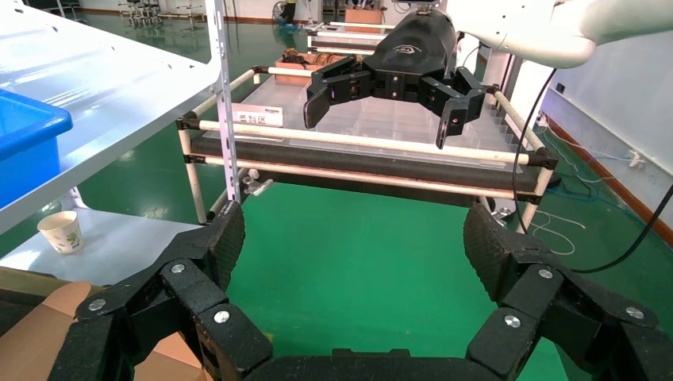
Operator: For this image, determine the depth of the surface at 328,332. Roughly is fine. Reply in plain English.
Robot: The camera sees the surface at 328,332 at a depth of 22 in.
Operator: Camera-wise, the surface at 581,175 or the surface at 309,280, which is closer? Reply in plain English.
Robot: Between the surface at 581,175 and the surface at 309,280, the one that comes first in depth is the surface at 309,280.
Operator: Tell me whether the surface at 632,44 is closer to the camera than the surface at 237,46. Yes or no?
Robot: yes
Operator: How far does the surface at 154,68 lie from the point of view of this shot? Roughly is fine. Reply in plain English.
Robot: The camera is separated from the surface at 154,68 by 24 in.
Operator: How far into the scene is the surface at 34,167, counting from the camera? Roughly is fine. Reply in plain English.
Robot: Seen from the camera, the surface at 34,167 lies at a depth of 13 in.
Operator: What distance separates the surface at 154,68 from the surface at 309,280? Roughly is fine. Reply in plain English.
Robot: distance from the surface at 154,68 to the surface at 309,280 is roughly 18 in
